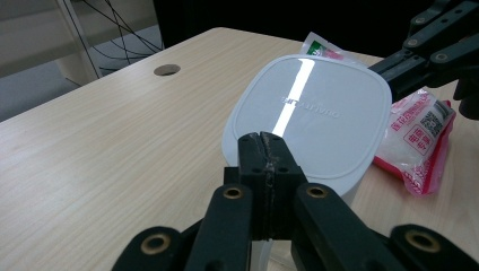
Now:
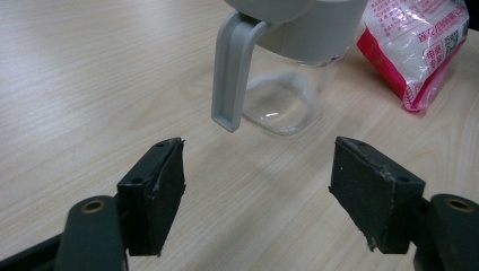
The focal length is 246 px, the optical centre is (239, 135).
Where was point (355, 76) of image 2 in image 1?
hidden
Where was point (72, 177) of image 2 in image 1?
out of view
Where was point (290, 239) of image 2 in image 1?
out of view
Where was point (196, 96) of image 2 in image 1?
hidden
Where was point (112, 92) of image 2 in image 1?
[112, 247]
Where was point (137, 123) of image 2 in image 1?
out of view
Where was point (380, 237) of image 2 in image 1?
on the gripper
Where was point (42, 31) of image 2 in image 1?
[27, 171]
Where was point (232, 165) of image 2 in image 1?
out of view
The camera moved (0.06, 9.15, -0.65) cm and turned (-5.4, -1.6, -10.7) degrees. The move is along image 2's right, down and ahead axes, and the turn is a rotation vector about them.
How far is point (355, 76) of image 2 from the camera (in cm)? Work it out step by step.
In image 1: hidden, so can't triangulate
Depth ≈ 27.2 cm
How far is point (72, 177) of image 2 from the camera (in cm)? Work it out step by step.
In image 1: out of view, so can't triangulate
Depth ≈ 15.6 cm
